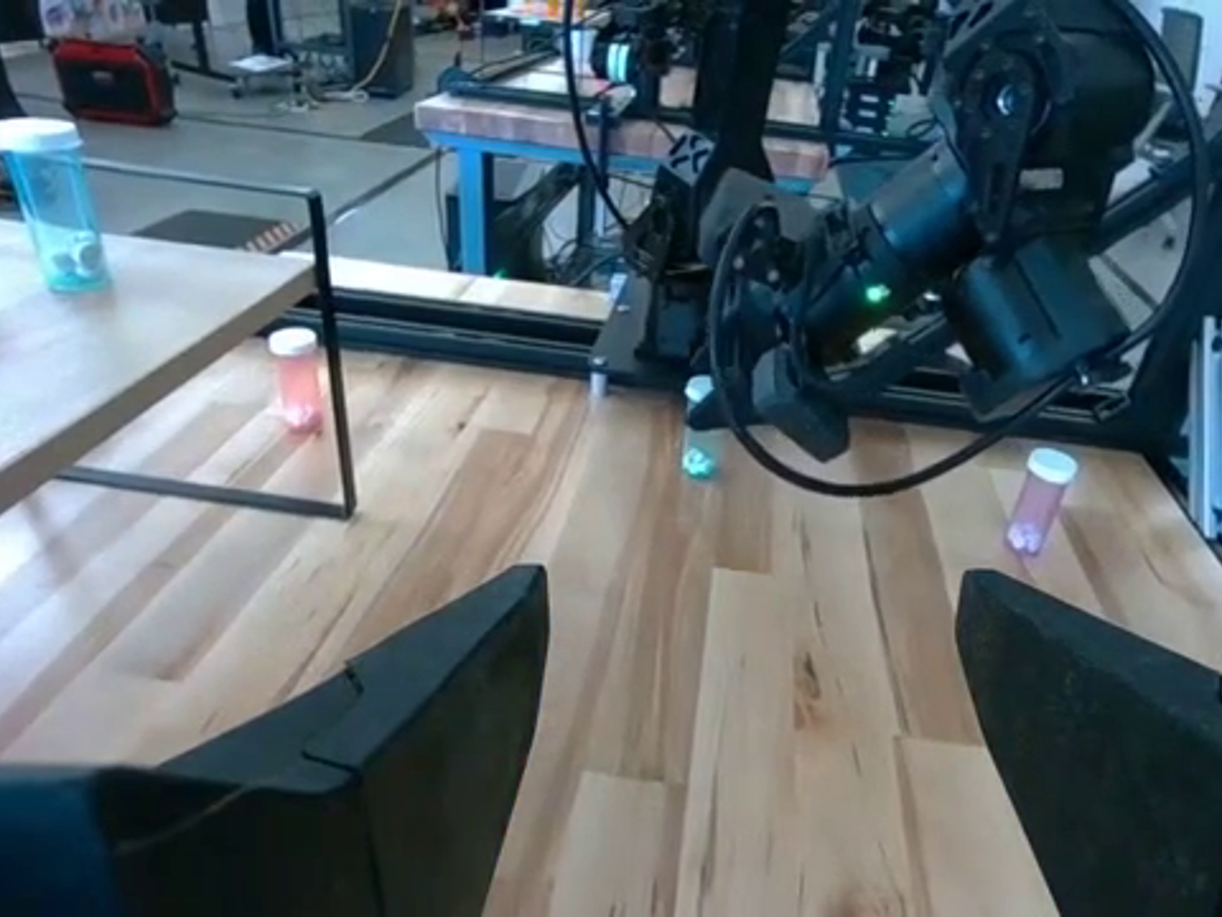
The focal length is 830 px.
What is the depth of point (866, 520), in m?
0.511
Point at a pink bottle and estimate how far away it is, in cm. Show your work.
Pixel: (1055, 467)
Edge pixels: (1014, 551), (1059, 451)
Size in the image = sqrt((1059 - 1014)^2 + (551 - 451)^2) = 110 px
Physical size ≈ 6.7 cm
Depth = focal length * physical size / size in the image = 830 * 6.7 / 110 = 50.6 cm
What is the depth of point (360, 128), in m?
4.593
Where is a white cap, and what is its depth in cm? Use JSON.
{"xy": [24, 136], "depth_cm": 30.6}
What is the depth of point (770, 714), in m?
0.373
